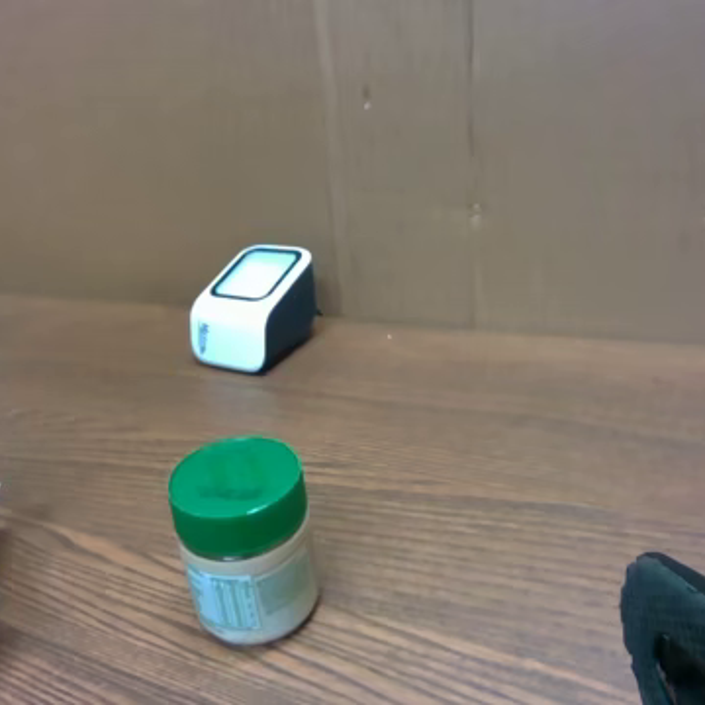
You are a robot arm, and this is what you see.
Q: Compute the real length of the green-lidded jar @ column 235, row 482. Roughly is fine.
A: 101 millimeters
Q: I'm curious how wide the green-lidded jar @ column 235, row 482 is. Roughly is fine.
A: 61 millimeters
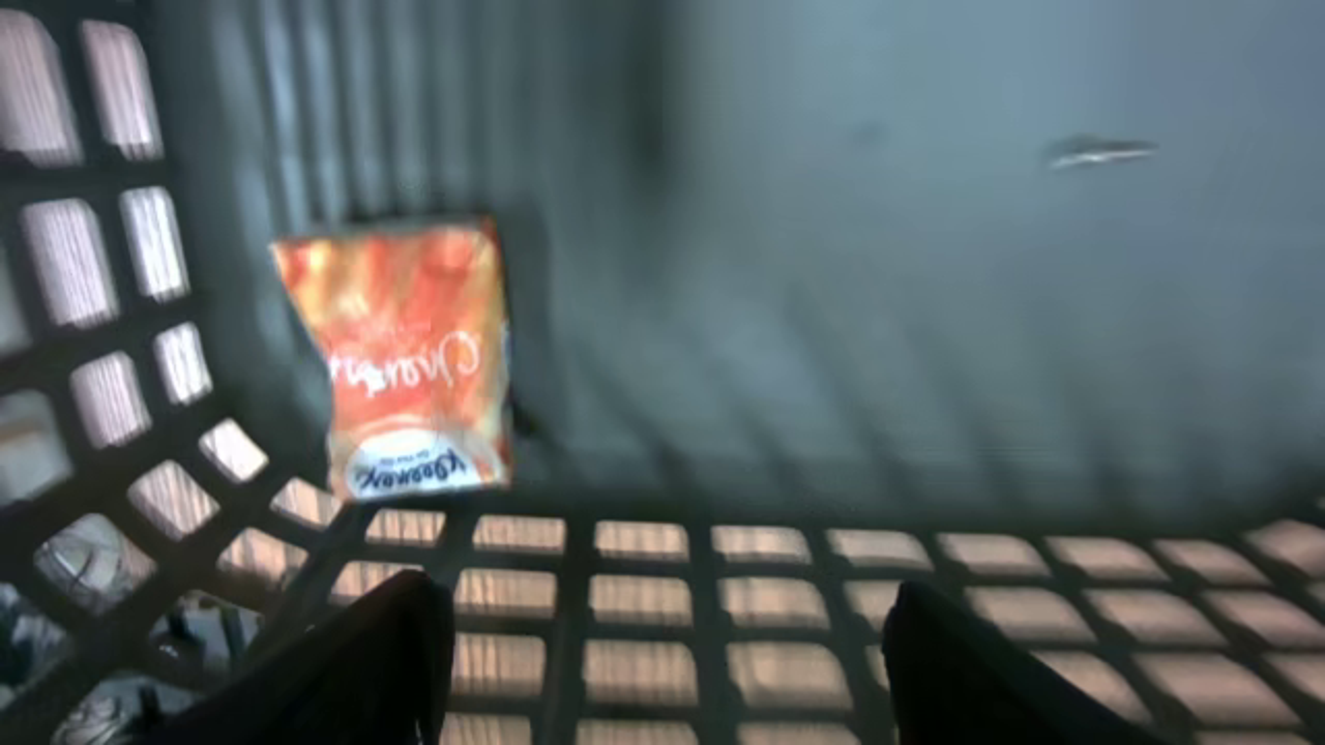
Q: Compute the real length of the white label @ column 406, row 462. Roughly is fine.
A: 34 millimeters
